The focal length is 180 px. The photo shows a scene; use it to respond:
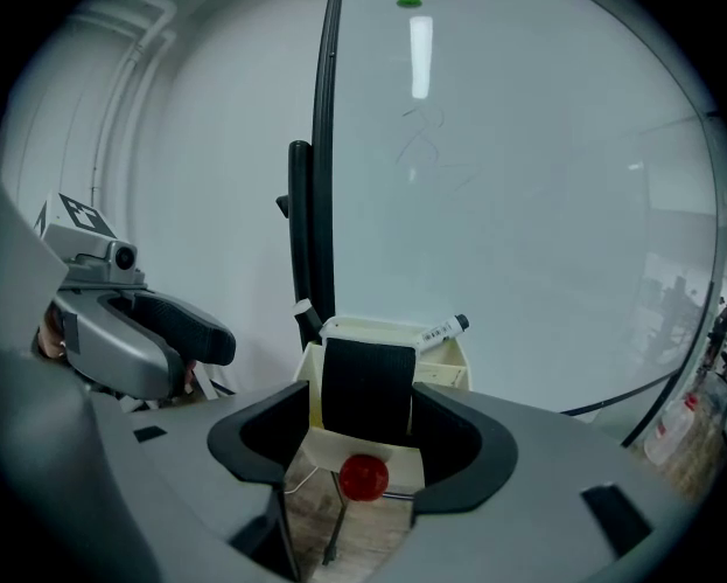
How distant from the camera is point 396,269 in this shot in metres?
0.151

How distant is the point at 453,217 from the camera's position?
0.418ft

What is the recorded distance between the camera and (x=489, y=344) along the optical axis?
0.149 meters

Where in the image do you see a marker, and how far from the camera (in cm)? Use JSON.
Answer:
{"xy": [441, 333], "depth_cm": 13.9}

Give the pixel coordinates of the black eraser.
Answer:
[368,386]

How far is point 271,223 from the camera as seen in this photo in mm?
175

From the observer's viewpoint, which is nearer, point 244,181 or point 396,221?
point 396,221

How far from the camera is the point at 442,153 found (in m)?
0.114

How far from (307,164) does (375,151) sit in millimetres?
60

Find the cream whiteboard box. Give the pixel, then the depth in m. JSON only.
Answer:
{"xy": [444, 372], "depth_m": 0.111}

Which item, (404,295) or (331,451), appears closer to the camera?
(331,451)

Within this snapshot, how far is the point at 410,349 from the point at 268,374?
27.8 centimetres

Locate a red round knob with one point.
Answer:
(365,477)

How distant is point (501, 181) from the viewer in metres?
0.108

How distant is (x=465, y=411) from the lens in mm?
51

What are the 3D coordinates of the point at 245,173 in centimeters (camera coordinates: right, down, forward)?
(-13.9, -14.1, 16.3)

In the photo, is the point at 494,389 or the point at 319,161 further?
the point at 494,389

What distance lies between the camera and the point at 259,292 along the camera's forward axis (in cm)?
20.9

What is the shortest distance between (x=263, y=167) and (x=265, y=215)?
0.055 metres

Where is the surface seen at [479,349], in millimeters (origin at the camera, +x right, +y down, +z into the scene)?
(115, 58, 153)

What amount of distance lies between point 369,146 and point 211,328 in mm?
183
